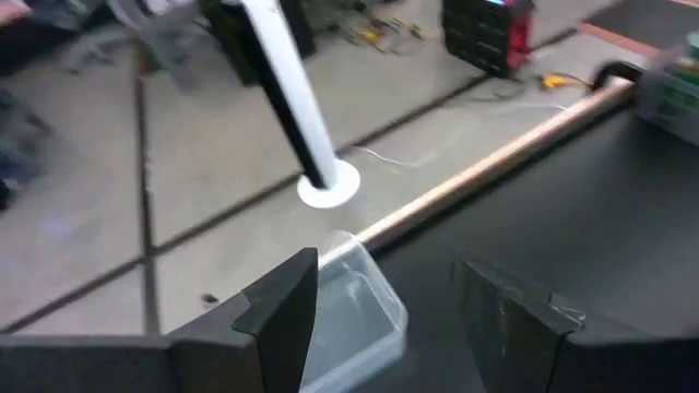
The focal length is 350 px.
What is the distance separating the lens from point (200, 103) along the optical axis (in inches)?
102.35

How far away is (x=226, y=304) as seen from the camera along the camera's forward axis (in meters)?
0.07

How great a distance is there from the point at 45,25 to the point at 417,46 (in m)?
3.57

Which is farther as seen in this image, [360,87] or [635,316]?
[360,87]

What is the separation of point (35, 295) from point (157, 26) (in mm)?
1737

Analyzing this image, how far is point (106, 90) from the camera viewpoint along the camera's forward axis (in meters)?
3.16

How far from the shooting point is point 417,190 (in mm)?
1603

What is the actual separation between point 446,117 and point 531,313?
1908 mm

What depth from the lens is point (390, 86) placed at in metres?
2.16

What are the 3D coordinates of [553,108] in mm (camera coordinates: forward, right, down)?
(1710, 976, -444)

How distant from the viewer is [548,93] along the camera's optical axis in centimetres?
178.5

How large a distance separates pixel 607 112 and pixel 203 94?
106.26 inches

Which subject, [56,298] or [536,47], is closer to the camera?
[56,298]

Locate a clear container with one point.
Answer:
(355, 317)

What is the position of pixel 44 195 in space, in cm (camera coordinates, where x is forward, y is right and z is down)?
(235.6, -207.5, -2.6)

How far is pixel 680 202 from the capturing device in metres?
0.43

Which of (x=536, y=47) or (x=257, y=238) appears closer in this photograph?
(x=257, y=238)

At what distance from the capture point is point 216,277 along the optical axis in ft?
5.18
